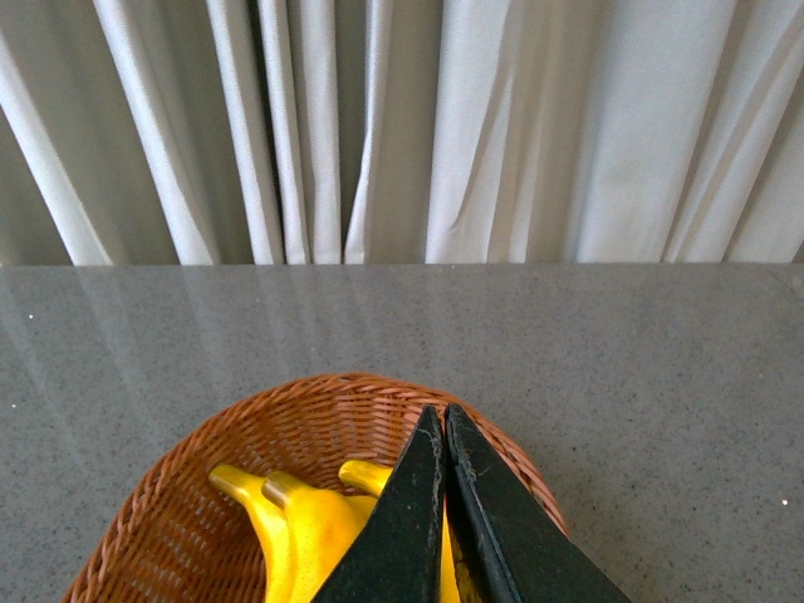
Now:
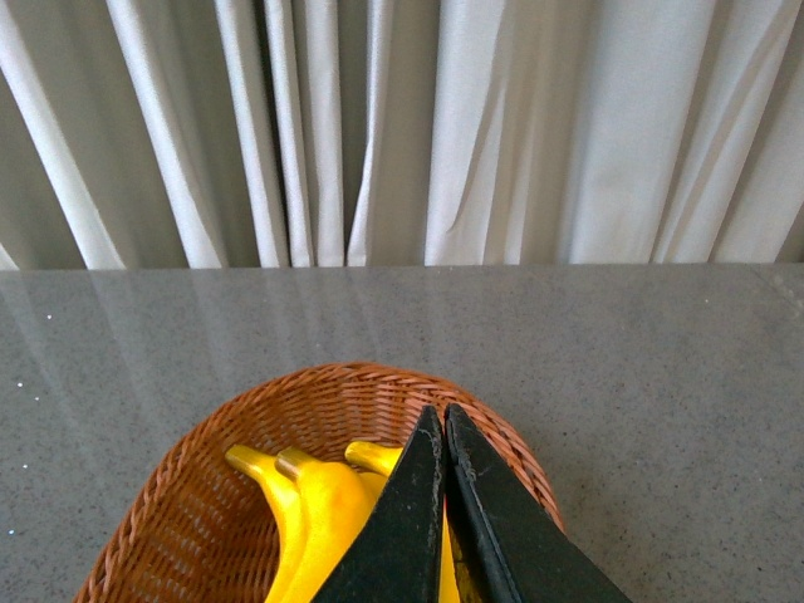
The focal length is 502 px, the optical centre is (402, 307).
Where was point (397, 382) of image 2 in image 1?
[396, 395]
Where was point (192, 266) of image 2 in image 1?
[183, 263]
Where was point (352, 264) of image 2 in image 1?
[349, 261]
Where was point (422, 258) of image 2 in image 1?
[423, 254]
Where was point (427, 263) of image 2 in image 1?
[428, 260]
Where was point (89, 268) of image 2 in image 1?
[75, 264]
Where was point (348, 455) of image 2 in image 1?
[342, 475]
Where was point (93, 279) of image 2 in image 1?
[78, 276]
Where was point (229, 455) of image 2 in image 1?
[213, 476]
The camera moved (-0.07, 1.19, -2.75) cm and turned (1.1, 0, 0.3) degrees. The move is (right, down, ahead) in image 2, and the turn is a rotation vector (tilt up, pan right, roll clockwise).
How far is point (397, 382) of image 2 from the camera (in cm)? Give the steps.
Match in image 1: (396, 395)
Lens distortion: small
Corrected for the turn = (396, 395) rotated by (-1.1, 0, -0.3) degrees = (396, 405)
Disparity in y = 405 - 382 = 23 px
Pixels from centre = 405 - 307 = 98 px
Depth = (focal length × move down - pixels from centre × move ahead) / disparity = (502 × 1.19 - 98 × (-2.75)) / 23 = (597.38 - (-269.5)) / 23 = 866.88 / 23 = 37.7 cm
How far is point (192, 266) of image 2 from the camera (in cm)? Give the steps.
Match in image 1: (183, 263)
Lens distortion: small
Corrected for the turn = (183, 263) rotated by (-1.1, 0, -0.3) degrees = (183, 274)
Disparity in x = 183 - 192 = -9 px, too small to triangulate
Depth ≈ 65.9 cm
